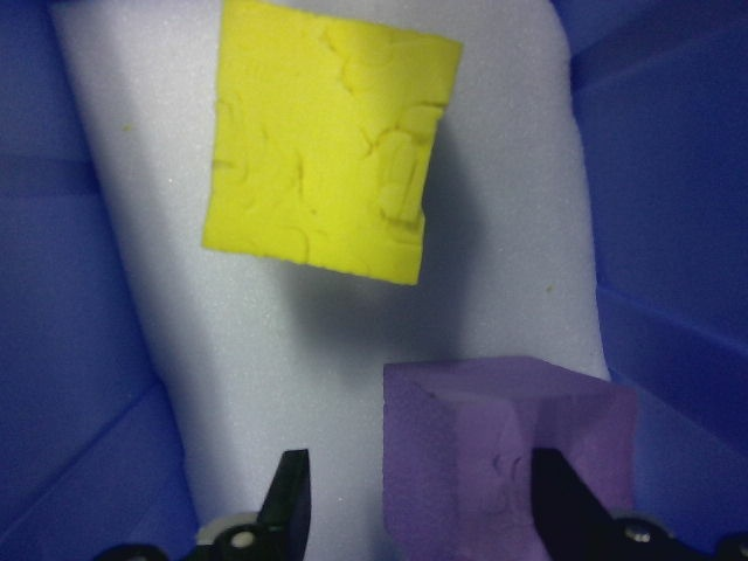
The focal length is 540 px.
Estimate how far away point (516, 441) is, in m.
0.135
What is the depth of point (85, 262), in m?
0.177
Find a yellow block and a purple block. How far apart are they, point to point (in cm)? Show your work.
Yellow block: pixel (327, 152), depth ≈ 13.3 cm
Purple block: pixel (504, 456), depth ≈ 13.5 cm
Difference across the image ≈ 8.7 cm
Depth difference = 13.5 - 13.3 = 0.2 cm
Total distance = sqrt(difference across the image^2 + depth difference^2) = sqrt(8.7^2 + 0.2^2) = 8.7 cm
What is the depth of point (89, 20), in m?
0.183
